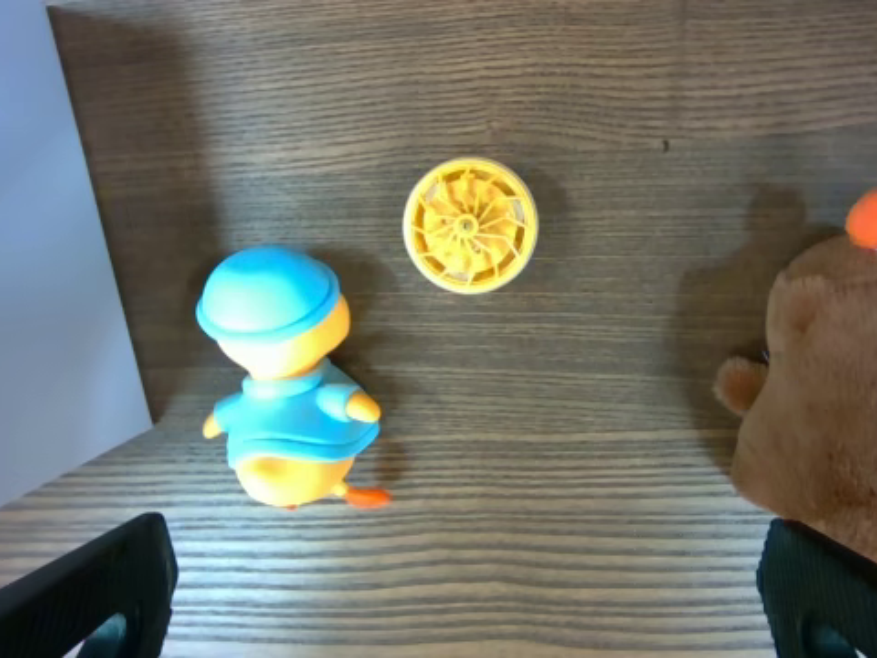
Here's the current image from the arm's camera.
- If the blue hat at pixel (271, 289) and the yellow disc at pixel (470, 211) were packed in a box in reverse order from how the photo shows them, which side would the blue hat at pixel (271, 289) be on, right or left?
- right
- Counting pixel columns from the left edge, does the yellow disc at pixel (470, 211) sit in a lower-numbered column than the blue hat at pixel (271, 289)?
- no
